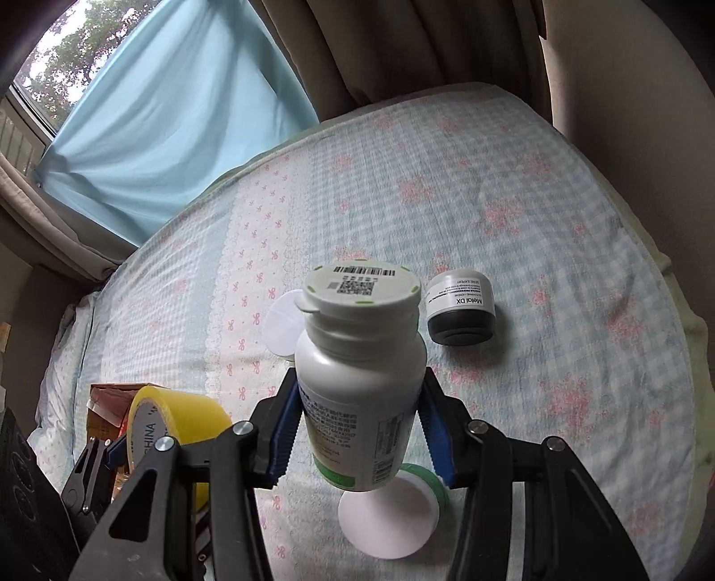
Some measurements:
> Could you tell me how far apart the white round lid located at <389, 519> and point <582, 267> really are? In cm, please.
25.8 cm
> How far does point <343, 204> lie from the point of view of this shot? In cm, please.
34.3 cm
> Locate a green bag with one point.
not in the image
